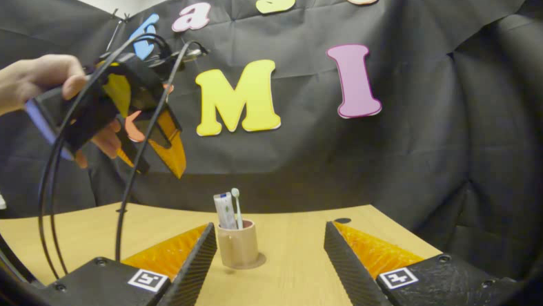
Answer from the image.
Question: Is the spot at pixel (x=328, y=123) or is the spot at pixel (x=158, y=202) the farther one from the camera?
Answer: The spot at pixel (x=158, y=202), I'd say.

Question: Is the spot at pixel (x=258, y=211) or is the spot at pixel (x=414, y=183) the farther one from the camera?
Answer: The spot at pixel (x=258, y=211), I'd say.

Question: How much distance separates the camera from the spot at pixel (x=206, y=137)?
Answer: 897 mm, roughly.

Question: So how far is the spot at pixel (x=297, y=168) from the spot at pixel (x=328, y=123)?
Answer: roughly 211 mm

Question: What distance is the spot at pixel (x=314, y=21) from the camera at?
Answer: I'd say 770 mm.

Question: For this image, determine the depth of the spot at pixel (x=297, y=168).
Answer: Looks like 800 mm.

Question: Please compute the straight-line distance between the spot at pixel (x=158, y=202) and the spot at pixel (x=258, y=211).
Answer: It comes to 489 mm.

